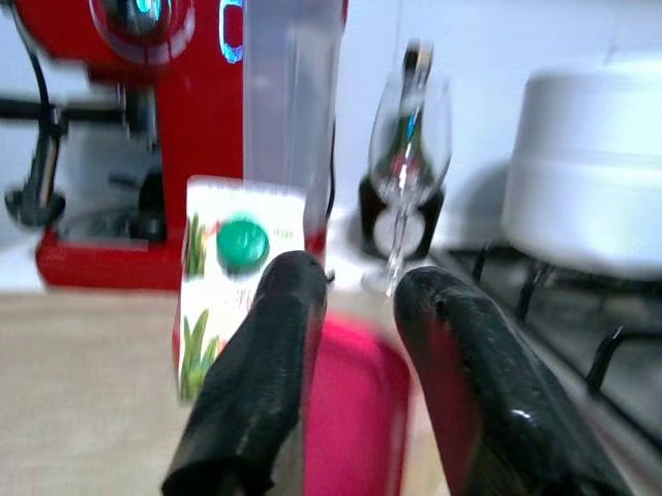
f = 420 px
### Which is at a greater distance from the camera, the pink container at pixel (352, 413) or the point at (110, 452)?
the point at (110, 452)

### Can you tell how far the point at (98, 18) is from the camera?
about 29.7 cm

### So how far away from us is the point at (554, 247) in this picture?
about 37.4 cm

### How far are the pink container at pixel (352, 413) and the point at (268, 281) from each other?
about 5.2 cm

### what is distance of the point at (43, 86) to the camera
about 38.8 cm

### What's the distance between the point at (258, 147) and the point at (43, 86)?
about 22.5 cm

